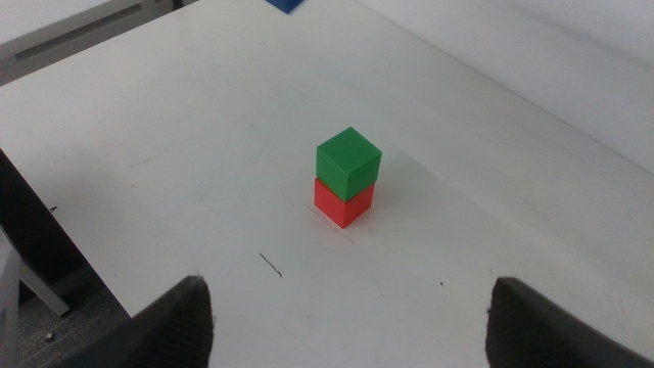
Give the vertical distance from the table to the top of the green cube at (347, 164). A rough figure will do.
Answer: 11 cm
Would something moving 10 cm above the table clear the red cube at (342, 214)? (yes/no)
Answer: Yes
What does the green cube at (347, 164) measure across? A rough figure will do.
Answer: 7 cm
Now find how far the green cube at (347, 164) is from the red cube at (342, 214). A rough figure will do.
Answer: 8 cm
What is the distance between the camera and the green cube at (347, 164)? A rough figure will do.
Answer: 47 cm
